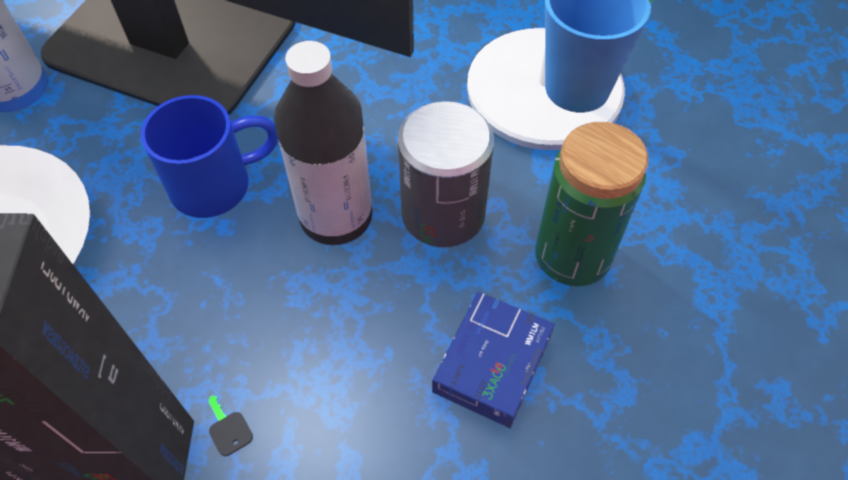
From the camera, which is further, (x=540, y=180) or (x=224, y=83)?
(x=224, y=83)

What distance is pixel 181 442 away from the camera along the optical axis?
55.4cm

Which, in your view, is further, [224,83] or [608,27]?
[224,83]

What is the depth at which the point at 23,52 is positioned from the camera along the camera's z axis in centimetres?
72.0

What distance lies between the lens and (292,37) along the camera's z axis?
801mm

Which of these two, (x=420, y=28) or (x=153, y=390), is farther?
(x=420, y=28)

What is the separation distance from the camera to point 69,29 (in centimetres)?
79.3

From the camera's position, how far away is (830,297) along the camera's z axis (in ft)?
2.099

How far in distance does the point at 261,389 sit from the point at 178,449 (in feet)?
0.253

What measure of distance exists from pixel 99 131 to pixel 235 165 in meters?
0.170

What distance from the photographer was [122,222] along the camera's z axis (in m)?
0.680

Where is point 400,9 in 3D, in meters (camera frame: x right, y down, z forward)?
(-0.019, -0.188, 0.629)

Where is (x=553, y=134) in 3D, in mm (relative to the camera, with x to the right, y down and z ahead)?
(120, -98, 714)

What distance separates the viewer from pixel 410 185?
0.605m

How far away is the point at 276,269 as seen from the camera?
0.655m

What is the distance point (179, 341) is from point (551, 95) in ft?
1.154

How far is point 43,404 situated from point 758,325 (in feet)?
1.709
